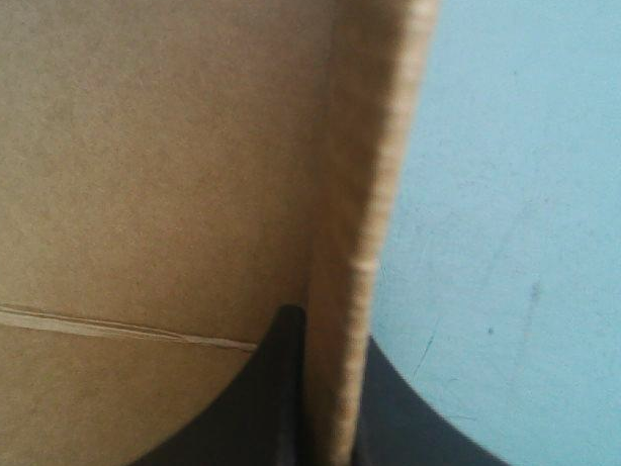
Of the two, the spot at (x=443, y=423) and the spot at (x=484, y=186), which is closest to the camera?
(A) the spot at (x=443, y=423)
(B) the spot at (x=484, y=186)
(A)

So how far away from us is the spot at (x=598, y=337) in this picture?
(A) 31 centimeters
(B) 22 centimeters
(A)

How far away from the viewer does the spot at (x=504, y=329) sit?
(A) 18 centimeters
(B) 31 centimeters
(B)

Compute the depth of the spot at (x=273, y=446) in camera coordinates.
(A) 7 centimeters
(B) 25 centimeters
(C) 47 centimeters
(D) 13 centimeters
(A)

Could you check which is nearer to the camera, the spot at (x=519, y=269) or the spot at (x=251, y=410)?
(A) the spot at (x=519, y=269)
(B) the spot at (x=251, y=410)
(B)

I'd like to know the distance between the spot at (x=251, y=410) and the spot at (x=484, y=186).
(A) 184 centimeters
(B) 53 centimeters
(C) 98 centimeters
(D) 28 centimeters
(D)

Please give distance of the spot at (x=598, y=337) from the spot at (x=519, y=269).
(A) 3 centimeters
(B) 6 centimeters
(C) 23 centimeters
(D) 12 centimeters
(B)

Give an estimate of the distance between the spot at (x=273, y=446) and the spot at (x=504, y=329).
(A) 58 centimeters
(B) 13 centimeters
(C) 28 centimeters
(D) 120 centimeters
(C)

